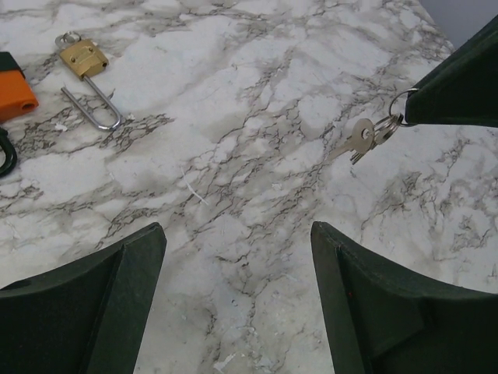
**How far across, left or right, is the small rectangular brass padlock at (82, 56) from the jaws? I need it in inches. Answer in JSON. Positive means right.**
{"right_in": -5.4}

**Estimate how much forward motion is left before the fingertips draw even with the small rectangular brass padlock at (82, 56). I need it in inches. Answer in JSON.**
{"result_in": 6.9}

